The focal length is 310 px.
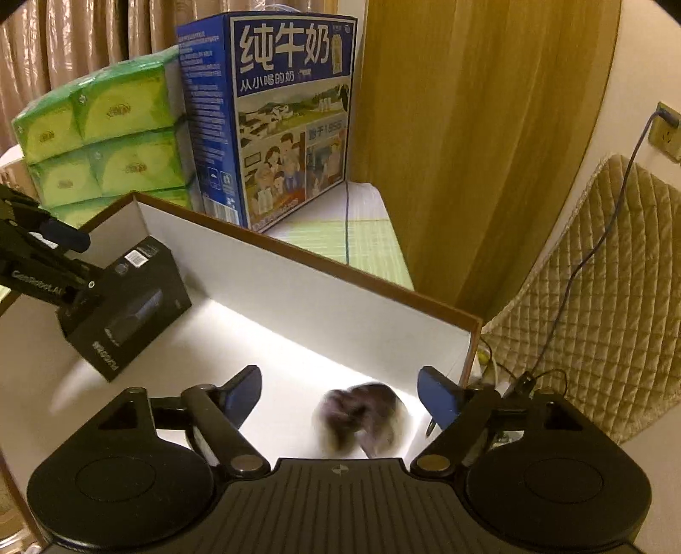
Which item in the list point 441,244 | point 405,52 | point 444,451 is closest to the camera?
point 444,451

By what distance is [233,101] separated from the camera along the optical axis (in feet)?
0.853

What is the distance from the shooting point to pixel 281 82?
29.2cm

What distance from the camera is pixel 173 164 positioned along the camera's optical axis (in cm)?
31.1

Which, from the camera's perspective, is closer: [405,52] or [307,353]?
[307,353]

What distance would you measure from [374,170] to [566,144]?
41.4 cm

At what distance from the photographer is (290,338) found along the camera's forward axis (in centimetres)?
28.9

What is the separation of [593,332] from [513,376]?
9.39 inches

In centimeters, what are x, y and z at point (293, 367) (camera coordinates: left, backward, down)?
(4.1, -27.5, 6.4)

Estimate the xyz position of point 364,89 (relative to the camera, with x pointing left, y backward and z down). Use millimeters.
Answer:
(-36, -395, -298)

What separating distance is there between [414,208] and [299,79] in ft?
1.077

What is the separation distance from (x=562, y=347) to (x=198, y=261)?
0.647 meters

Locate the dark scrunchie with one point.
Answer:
(362,416)

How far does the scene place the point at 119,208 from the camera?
0.849 feet

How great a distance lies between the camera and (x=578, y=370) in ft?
1.547

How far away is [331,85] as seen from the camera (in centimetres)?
35.8

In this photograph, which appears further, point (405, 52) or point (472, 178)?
point (472, 178)

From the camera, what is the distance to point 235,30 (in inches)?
8.18
